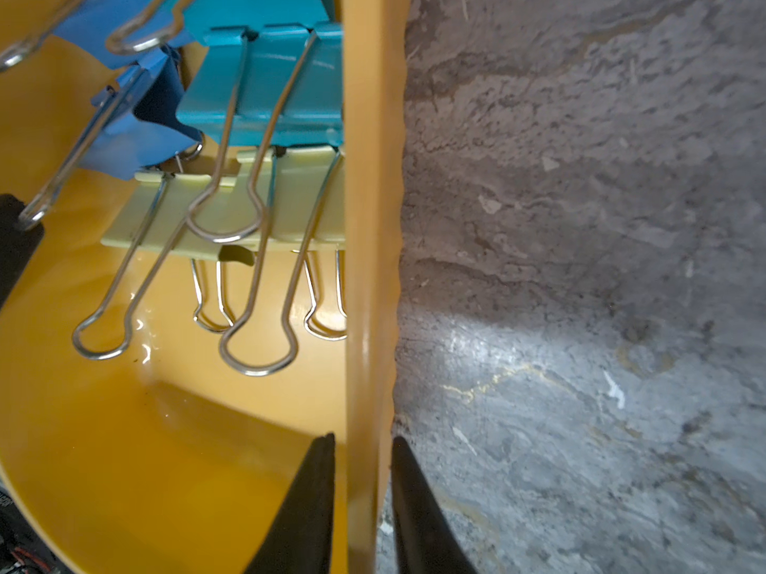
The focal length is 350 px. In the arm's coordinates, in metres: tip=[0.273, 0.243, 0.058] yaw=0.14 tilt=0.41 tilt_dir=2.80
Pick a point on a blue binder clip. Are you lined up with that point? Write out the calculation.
Blue binder clip: pixel (134, 135)
Spot straight below the gripper: (409, 359)
Gap right in the picture ≈ -0.107 m
Gap up in the picture ≈ 0.078 m
Picture right, in the arm's axes = (cos(yaw), sin(yaw)) = (cos(0.14), sin(0.14)) = (0.990, 0.140)
Picture up, in the arm's axes = (-sin(yaw), cos(yaw)) = (-0.140, 0.990)
Move = gap right × picture right + gap up × picture up = -0.107 × (0.990, 0.140) + 0.078 × (-0.140, 0.990) = (-0.117, 0.062) m
Goal = tip + move = (0.273, 0.243) + (-0.117, 0.062) = (0.156, 0.305) m
Length of the move = √((-0.117)² + 0.062²) = 0.132 m
Lined up (within 0.02 m)? 0.132 ≥ 0.02, so no
